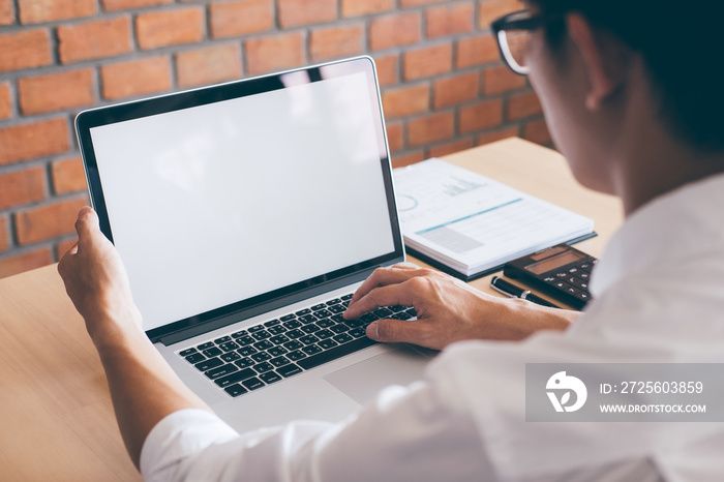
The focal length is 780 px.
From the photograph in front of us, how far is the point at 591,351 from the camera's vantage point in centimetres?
48

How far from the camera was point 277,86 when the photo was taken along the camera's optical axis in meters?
1.01

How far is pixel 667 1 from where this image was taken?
0.47 metres

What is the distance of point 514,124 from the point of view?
2398 mm

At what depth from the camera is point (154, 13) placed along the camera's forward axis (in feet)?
5.49

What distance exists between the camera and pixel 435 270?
108 cm

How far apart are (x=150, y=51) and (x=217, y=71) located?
0.16 meters

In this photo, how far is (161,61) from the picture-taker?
173cm

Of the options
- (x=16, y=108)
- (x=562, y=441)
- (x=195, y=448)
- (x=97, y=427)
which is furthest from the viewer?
(x=16, y=108)

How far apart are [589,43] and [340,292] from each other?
0.60 metres

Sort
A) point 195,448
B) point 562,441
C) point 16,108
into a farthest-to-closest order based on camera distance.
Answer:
point 16,108, point 195,448, point 562,441

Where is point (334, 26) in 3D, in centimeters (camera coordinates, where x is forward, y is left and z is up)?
(194, 7, 53)

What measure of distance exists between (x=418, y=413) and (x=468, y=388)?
0.04 m

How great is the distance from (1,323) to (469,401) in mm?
750

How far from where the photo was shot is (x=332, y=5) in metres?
1.91

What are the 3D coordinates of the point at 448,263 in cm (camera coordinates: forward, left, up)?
(111, -12, -3)

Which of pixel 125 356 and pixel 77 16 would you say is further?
pixel 77 16

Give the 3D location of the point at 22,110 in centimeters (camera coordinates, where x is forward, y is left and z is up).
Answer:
(159, 69, 27)

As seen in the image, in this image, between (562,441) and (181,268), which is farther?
(181,268)

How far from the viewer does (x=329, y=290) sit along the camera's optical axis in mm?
1047

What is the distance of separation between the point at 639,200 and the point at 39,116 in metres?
1.39

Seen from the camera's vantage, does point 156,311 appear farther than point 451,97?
No

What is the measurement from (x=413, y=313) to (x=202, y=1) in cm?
105
